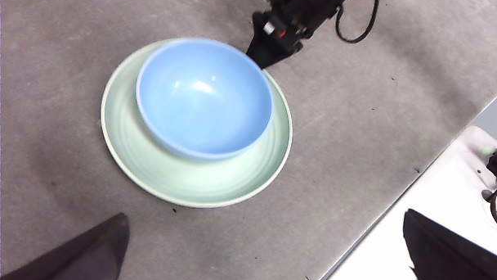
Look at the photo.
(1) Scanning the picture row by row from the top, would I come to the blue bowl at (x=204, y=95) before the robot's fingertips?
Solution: Yes.
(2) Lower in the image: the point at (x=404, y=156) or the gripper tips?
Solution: In the image, the gripper tips appear lower than the point at (x=404, y=156).
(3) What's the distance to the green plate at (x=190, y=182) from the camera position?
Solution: In this image, the depth of the green plate at (x=190, y=182) is roughly 397mm.
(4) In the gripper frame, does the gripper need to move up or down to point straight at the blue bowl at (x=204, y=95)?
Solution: For pointing at the blue bowl at (x=204, y=95), the required vertical shift in the tool frame is down.
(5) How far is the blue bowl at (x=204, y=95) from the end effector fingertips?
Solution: The blue bowl at (x=204, y=95) sits 336mm from the gripper's fingertips.
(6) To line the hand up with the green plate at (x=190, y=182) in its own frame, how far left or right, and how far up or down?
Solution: The alignment correction needed for the green plate at (x=190, y=182) in gripper coordinates is 84mm to the left and 119mm down.
